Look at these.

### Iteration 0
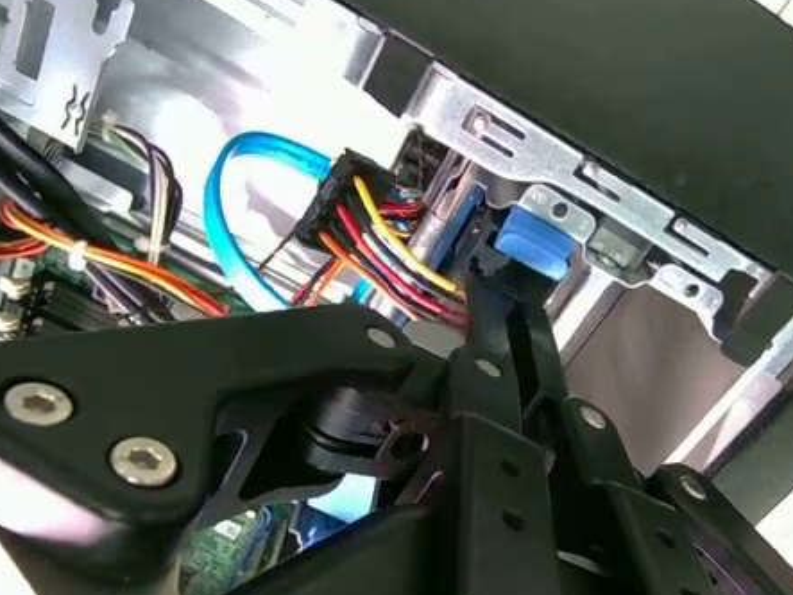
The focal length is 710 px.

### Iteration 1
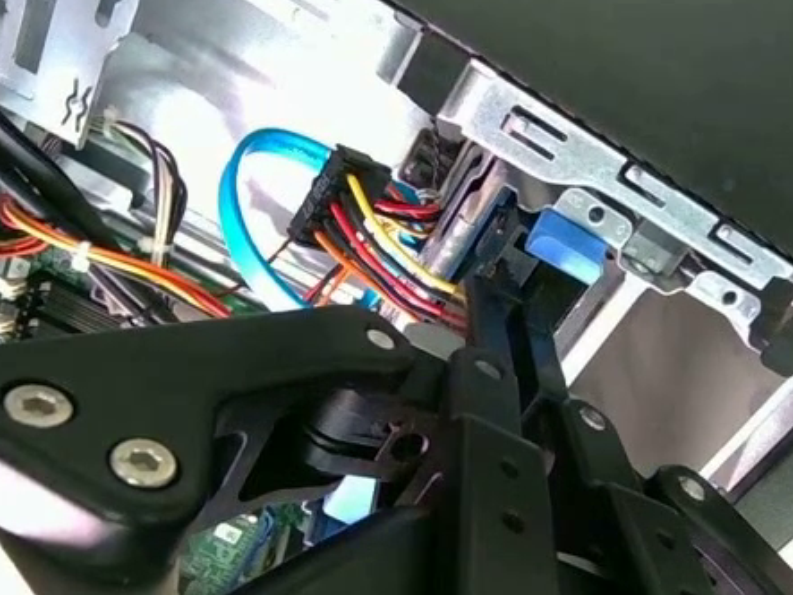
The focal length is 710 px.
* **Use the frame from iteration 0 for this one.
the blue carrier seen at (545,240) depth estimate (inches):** 6.2
